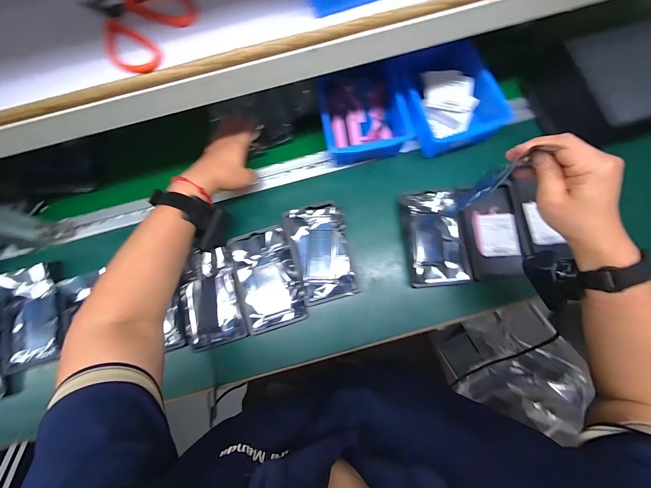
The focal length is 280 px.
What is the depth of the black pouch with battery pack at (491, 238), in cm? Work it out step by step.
Opposite edges: (499, 186), (518, 276)
True size ≈ 15.2 cm
Size in pixels = √((518 − 499)² + (276 − 186)²) = 92 px
Distance = focal length × true size / size in pixels = 280 × 15.2 / 92 = 46.3 cm
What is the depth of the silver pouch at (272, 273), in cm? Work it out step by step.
Opposite edges: (253, 231), (281, 327)
True size ≈ 16.1 cm
Size in pixels = √((281 − 253)² + (327 − 231)²) = 100 px
Distance = focal length × true size / size in pixels = 280 × 16.1 / 100 = 45.1 cm
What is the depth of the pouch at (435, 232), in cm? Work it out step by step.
Opposite edges: (429, 190), (439, 285)
True size ≈ 15.6 cm
Size in pixels = √((439 − 429)² + (285 − 190)²) = 96 px
Distance = focal length × true size / size in pixels = 280 × 15.6 / 96 = 45.5 cm
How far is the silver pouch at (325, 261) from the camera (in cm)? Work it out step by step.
Opposite edges: (308, 205), (334, 299)
True size ≈ 15.9 cm
Size in pixels = √((334 − 308)² + (299 − 205)²) = 98 px
Distance = focal length × true size / size in pixels = 280 × 15.9 / 98 = 45.4 cm
